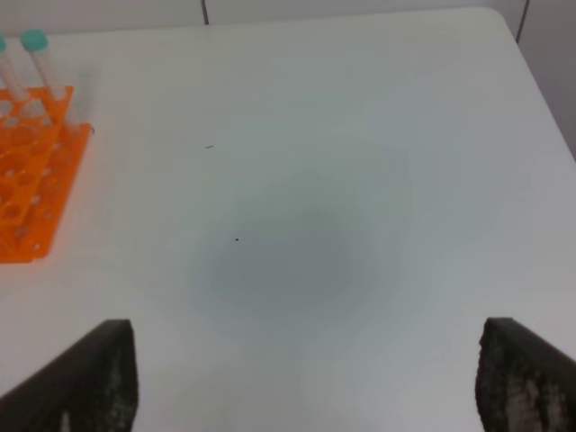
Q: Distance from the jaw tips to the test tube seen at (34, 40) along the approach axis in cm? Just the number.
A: 38.6
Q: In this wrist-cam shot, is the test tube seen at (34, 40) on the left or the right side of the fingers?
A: left
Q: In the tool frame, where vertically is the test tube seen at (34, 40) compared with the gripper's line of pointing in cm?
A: 3.7 up
